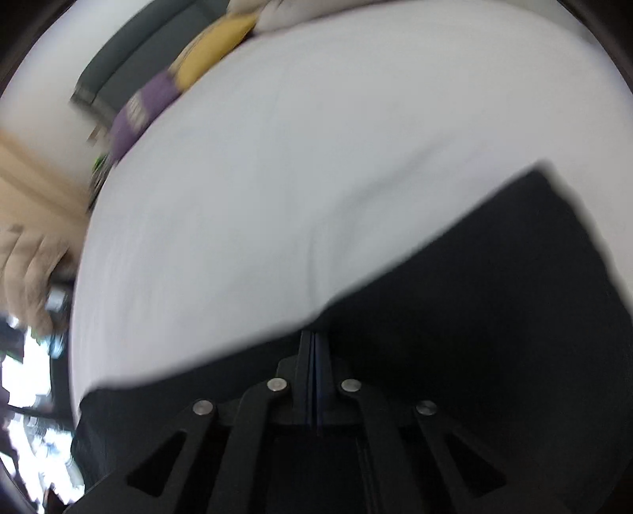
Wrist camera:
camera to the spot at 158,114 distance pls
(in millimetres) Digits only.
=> 679
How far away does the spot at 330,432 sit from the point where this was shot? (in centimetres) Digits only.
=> 6.8
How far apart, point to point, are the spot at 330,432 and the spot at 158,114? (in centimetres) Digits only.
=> 111.8
